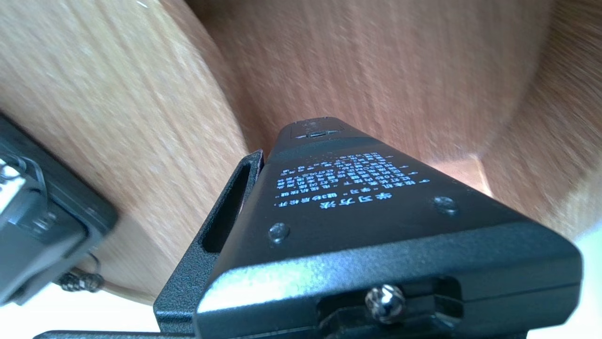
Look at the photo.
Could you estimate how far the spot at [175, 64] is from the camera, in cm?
17.9 cm

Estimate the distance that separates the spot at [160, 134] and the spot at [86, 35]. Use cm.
7.1 cm

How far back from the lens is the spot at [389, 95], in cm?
25.6 cm

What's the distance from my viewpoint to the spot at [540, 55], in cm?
21.8 cm

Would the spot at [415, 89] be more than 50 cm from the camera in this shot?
No

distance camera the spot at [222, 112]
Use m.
0.188 m

